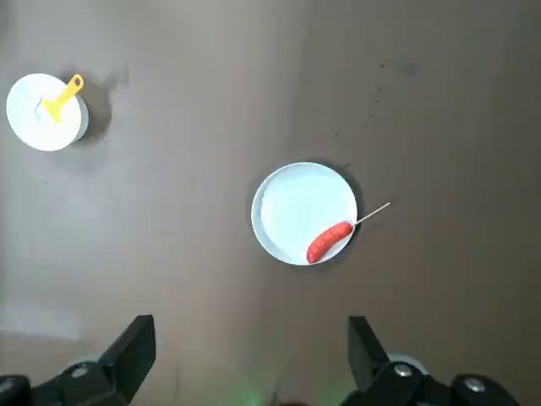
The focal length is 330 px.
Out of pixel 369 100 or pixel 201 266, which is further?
pixel 201 266

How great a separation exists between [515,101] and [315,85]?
33.5 cm

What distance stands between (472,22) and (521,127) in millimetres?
194

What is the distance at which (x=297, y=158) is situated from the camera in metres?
0.569

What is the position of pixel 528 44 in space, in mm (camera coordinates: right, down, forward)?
(415, -258, 526)

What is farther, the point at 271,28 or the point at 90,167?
the point at 90,167

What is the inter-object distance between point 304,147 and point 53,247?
501mm

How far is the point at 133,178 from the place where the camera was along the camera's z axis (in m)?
0.581

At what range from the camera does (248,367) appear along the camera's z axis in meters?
0.650

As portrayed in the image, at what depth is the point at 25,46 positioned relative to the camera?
54.2cm

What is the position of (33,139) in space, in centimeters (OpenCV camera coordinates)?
(-39.6, -10.7, 53.9)

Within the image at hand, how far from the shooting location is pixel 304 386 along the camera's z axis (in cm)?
65.6

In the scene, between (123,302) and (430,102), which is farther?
(123,302)

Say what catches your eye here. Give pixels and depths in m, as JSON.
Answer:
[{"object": "plate", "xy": [296, 204], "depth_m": 0.580}]

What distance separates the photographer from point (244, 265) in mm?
609

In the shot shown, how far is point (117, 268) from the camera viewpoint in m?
0.615

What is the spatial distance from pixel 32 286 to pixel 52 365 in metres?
0.173

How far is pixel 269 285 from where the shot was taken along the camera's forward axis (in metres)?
0.615
